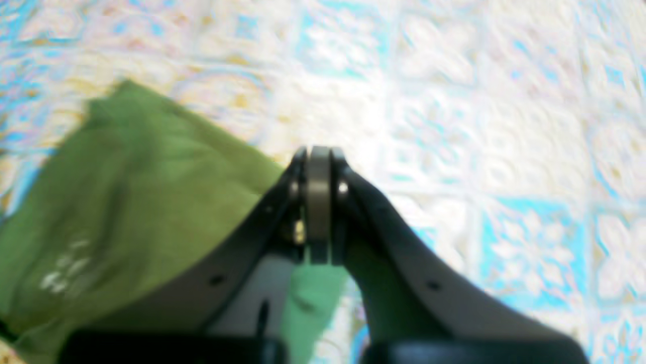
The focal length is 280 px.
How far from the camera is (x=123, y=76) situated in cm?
22.5

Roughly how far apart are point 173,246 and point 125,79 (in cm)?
14.4

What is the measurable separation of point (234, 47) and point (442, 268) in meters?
0.243

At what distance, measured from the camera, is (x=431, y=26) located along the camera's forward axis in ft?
0.824

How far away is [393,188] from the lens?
0.714 feet

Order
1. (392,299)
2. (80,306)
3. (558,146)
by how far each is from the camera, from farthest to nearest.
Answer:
1. (558,146)
2. (80,306)
3. (392,299)

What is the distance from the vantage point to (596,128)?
239mm

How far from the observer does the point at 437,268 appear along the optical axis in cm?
6.2

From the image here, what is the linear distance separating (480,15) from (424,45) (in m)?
0.067

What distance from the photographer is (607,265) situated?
0.214 metres

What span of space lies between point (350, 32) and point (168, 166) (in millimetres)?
188

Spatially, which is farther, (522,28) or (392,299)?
(522,28)

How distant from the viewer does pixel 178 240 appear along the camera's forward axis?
19.7cm

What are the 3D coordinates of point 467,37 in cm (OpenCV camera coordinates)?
(13.1, -13.2, 25.1)

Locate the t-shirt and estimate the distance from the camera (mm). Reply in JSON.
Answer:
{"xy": [131, 191], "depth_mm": 199}

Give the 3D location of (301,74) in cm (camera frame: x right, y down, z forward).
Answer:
(-1.9, -9.1, 23.3)

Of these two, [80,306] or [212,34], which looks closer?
[80,306]

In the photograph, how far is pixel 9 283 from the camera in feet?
0.592
